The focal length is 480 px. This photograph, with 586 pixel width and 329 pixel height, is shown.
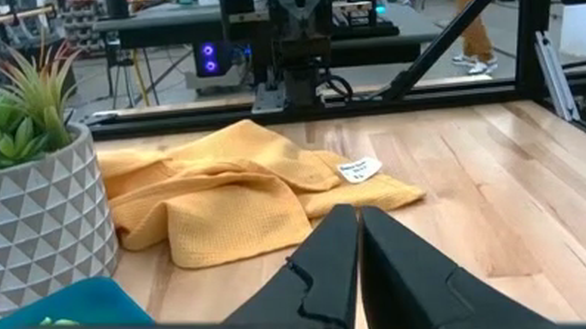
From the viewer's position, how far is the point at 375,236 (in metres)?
0.086

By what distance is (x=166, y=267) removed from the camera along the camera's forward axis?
354 mm

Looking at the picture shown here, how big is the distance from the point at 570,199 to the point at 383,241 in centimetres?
33.7

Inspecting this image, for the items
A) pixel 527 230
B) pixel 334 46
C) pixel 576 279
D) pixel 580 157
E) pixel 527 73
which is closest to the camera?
pixel 576 279

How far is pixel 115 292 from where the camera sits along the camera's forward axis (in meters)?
0.295

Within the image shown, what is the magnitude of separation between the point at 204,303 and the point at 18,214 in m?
0.140

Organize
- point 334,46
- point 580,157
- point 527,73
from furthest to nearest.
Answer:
point 334,46
point 527,73
point 580,157

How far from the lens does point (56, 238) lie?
1.126 feet

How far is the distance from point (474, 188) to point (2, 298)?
1.180 feet

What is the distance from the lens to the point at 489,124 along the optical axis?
1.598 feet

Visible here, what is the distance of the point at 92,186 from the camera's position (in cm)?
36.3

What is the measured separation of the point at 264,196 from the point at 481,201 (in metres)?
0.177

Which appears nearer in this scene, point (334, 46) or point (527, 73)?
point (527, 73)

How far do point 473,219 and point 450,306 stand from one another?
1.027ft

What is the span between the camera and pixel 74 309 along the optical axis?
296mm

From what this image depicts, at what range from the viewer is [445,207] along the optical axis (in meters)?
0.369

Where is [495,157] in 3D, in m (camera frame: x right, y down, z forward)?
(0.183, -0.007, 0.425)

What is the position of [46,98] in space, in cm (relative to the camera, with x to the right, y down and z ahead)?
(-17.7, -4.8, 34.7)

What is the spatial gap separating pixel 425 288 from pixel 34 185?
1.073 ft

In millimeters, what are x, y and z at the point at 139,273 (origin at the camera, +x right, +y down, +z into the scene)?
(-109, 77, 348)

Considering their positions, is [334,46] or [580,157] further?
[334,46]

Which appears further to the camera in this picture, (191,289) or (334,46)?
(334,46)

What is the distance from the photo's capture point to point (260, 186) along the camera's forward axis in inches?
16.86
